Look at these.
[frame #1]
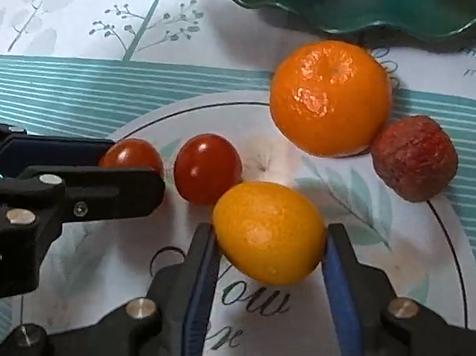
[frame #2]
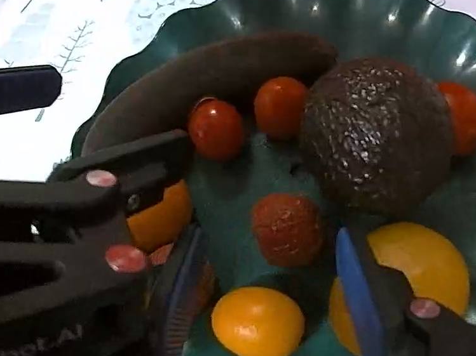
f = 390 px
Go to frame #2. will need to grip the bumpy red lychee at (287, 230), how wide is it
I'd estimate 2.9 cm.
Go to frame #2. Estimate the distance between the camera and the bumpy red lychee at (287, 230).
14.4 cm, roughly.
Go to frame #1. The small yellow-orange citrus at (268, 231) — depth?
About 10.1 cm.
